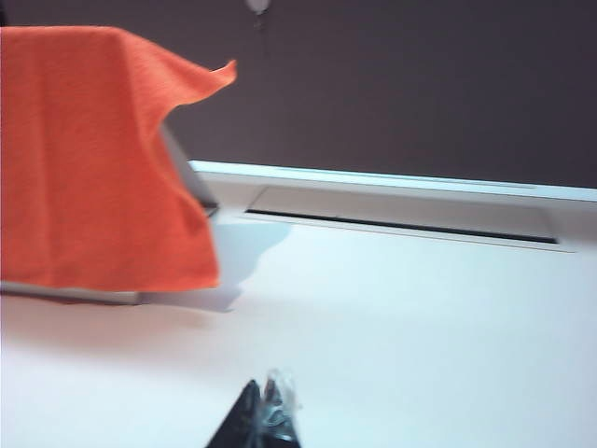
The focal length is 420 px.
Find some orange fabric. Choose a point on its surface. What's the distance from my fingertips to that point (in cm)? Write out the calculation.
Where the fingertips would meet: at (264, 387), depth ≈ 9.6 cm
Orange fabric: at (100, 215), depth ≈ 35.9 cm
Ahead = object depth − fingertip depth = 35.9 − 9.6 = 26.3 cm
Right of the fingertips ≈ -16.2 cm
Down from the fingertips ≈ -4.3 cm
Straight-line distance = √(ahead² + right² + down²) = √(26.3² + (-16.2)² + (-4.3)²) = 31.2 cm
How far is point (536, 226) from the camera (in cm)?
50.6
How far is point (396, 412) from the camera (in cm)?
27.8
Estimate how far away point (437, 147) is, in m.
0.577
